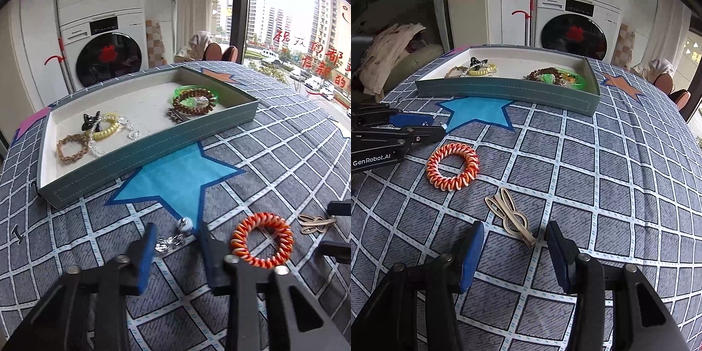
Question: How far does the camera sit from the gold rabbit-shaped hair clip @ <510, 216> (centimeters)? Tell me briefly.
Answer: It's roughly 13 centimetres from the lens.

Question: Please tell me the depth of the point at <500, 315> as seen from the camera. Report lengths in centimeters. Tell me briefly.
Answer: The depth is 9 centimetres.

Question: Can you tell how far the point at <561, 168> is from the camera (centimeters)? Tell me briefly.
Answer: About 16 centimetres.

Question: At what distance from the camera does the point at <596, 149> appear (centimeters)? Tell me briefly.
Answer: The camera is 18 centimetres from the point at <596, 149>.

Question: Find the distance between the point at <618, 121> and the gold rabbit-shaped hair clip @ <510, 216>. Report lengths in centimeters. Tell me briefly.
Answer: Straight line: 21 centimetres.

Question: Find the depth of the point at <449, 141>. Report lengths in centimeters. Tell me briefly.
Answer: Roughly 17 centimetres.

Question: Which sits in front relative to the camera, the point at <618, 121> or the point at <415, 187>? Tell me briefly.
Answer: The point at <415, 187> is closer.

